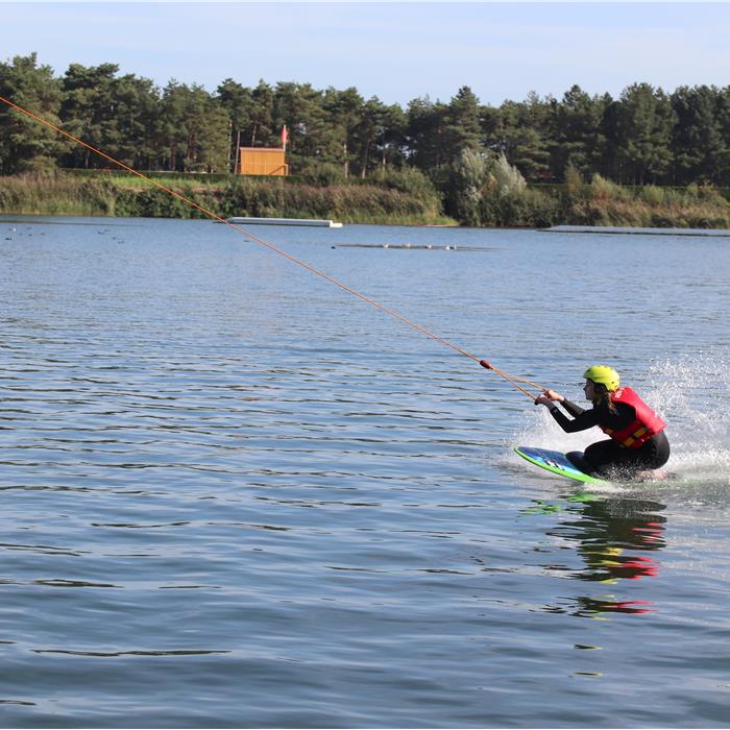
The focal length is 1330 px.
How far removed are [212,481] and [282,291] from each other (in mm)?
25915

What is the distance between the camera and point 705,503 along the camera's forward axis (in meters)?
12.8

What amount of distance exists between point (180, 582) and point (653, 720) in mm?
3562

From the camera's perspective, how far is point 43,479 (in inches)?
488

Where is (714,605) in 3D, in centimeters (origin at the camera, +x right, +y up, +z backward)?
(242, -166, -918)

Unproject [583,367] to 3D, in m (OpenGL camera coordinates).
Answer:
(3.69, -0.04, -22.42)

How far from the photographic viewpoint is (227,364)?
21.4 meters

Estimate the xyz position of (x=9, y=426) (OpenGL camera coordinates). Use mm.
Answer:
(-4033, -693, -15070)

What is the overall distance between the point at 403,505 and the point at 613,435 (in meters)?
2.51

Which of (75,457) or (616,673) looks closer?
(616,673)

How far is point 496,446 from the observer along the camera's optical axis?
50.2 ft

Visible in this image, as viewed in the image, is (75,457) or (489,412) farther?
(489,412)

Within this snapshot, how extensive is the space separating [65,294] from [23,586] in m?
25.8

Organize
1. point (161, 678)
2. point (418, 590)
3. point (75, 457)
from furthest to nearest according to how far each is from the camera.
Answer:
point (75, 457) > point (418, 590) > point (161, 678)

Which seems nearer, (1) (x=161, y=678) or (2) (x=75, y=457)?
(1) (x=161, y=678)

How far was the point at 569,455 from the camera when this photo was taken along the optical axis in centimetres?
1373

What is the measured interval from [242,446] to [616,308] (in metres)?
22.7

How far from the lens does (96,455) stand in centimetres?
1366

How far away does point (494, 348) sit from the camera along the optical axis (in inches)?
982

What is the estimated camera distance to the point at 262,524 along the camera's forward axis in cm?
1104

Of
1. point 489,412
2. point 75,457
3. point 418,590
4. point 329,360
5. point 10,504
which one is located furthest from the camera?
point 329,360

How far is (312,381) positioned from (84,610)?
37.8ft

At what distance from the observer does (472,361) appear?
23391 millimetres
